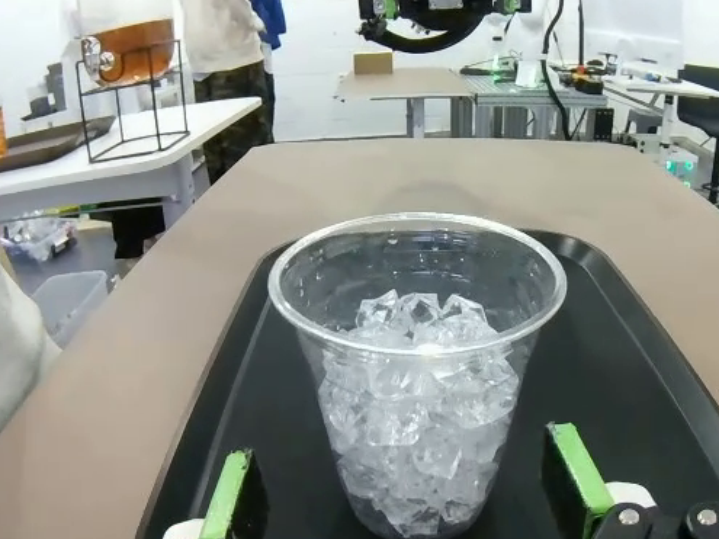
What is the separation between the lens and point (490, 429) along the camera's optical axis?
0.161 meters

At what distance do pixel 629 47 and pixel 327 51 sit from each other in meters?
2.438

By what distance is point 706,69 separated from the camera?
8.329 ft

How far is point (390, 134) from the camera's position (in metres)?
4.151

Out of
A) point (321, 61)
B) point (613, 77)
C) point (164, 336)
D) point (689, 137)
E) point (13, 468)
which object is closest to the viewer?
point (13, 468)

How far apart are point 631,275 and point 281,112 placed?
4.040 m

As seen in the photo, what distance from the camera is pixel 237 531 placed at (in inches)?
4.11

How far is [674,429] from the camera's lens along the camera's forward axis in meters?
0.226

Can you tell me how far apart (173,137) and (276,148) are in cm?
23.4

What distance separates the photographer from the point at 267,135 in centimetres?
233.6

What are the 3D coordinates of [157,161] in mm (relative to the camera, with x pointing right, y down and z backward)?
(-300, -160, -730)

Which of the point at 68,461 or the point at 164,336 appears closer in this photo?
the point at 68,461

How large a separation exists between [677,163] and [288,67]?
2925 millimetres

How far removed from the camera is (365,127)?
13.583 ft

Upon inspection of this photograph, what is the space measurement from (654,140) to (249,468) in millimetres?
2692

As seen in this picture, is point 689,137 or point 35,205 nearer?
point 35,205

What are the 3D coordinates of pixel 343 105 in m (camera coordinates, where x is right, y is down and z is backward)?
(-0.141, -1.308, -4.052)

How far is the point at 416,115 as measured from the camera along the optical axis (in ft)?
7.912

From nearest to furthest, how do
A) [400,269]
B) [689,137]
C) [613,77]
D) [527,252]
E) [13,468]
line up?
[527,252], [400,269], [13,468], [613,77], [689,137]

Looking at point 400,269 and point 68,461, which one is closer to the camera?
point 400,269

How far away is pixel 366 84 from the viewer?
2.375 m

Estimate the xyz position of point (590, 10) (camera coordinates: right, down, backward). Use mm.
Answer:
(1105, -1297, -2199)

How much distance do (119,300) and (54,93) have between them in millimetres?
3668
